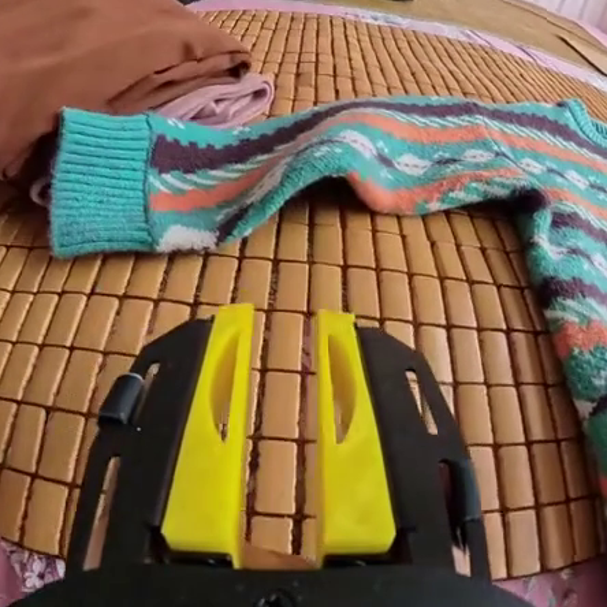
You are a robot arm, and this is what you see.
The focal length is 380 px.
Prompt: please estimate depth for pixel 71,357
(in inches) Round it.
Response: About 9 inches from the camera.

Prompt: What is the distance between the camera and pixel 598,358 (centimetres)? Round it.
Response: 23 centimetres, roughly.

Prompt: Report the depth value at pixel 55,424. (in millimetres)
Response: Close to 200 millimetres.

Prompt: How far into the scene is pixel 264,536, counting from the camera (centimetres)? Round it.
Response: Maybe 18 centimetres.

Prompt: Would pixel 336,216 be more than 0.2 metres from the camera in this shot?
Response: yes

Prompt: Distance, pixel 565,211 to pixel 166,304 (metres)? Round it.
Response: 0.39 metres

